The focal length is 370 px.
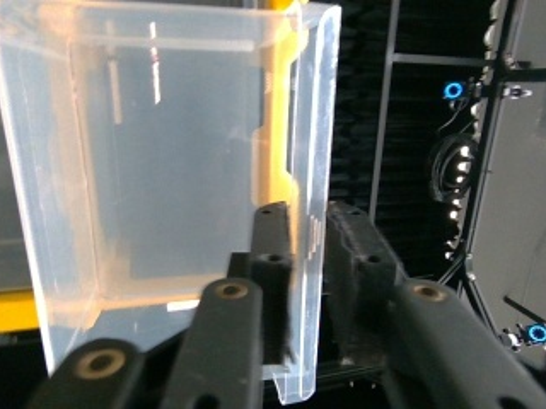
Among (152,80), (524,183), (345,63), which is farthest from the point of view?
(524,183)

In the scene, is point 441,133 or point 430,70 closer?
point 441,133

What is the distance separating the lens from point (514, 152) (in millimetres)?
2803

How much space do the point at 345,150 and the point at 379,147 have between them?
203mm

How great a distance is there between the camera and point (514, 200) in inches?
116.95

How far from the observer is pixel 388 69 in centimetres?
208.5

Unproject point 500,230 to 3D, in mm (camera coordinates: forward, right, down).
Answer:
(3065, 1881, 218)

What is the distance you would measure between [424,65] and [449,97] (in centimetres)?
73.7

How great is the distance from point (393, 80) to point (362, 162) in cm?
50.3

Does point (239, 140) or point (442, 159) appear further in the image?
point (442, 159)

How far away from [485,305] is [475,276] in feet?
0.495

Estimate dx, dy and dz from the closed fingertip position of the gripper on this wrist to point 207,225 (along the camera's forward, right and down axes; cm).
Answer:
(5.9, -3.8, 0.3)

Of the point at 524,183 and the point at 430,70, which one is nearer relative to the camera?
the point at 430,70

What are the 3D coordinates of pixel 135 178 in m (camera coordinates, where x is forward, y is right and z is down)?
(0.151, -0.056, -0.011)

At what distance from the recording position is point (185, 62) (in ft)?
0.438

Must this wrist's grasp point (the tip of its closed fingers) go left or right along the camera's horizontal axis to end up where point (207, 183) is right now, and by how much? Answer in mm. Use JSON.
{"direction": "left", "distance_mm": 37}

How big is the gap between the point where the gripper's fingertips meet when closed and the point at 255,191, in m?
0.065

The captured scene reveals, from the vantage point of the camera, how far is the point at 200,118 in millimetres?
149

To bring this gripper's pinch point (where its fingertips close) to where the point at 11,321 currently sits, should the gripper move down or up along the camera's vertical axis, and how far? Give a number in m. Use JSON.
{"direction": "down", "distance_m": 0.050}

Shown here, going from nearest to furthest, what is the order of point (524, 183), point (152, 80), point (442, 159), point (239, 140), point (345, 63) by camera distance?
point (152, 80)
point (239, 140)
point (442, 159)
point (345, 63)
point (524, 183)

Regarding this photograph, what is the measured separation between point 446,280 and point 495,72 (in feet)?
2.691

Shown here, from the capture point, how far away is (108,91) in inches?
5.08

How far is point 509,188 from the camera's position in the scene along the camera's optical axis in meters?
2.914

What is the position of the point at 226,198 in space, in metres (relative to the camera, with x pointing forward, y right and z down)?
(0.169, -0.021, -0.003)

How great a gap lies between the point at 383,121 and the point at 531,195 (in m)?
1.681

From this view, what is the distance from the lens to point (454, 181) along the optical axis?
5.118ft

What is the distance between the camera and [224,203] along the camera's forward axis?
0.170 meters
